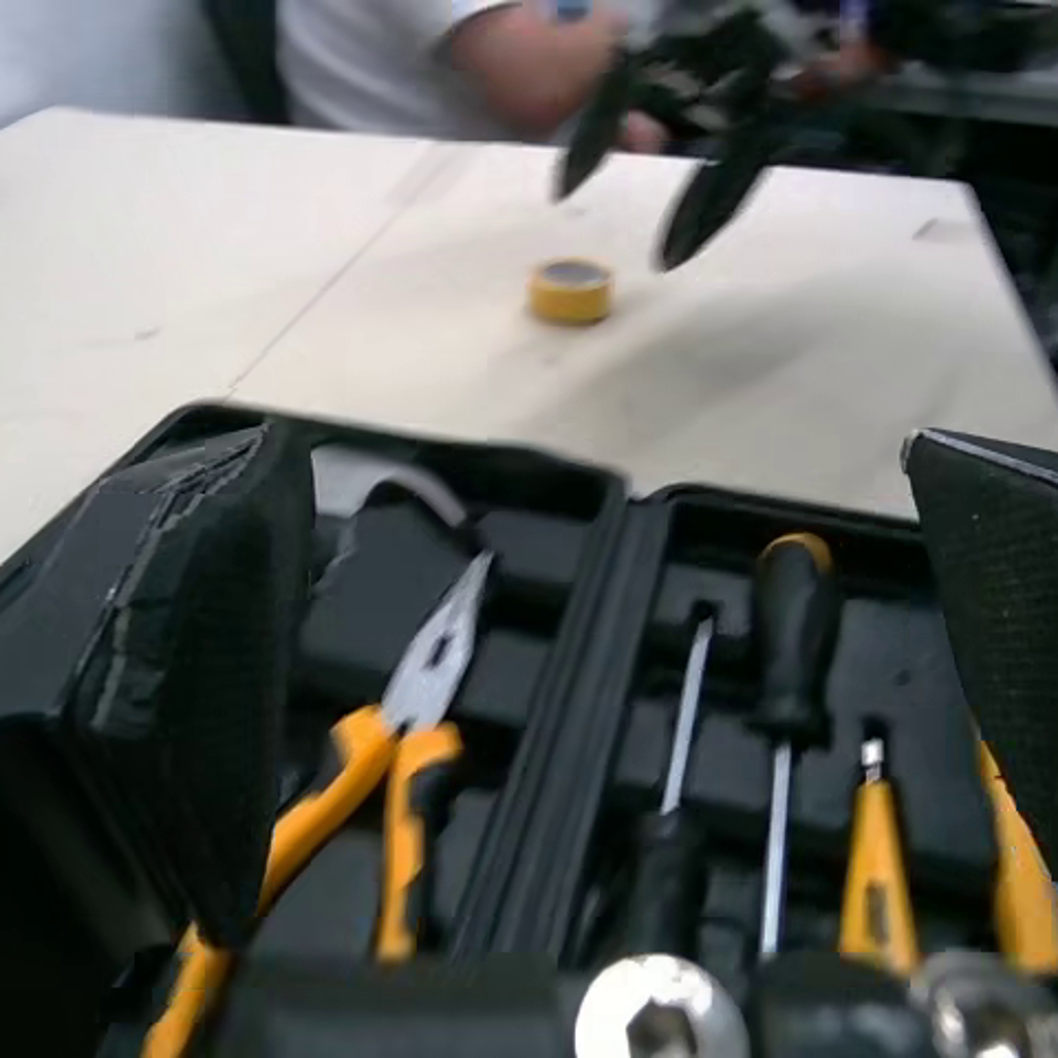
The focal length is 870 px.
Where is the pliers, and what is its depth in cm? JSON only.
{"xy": [397, 737], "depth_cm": 23.4}
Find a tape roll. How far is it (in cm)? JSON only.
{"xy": [569, 292], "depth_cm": 46.1}
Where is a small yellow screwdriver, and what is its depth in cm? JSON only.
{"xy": [878, 920], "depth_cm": 19.9}
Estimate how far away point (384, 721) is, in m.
0.236
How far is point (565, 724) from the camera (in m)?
0.239
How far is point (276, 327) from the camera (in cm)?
46.7
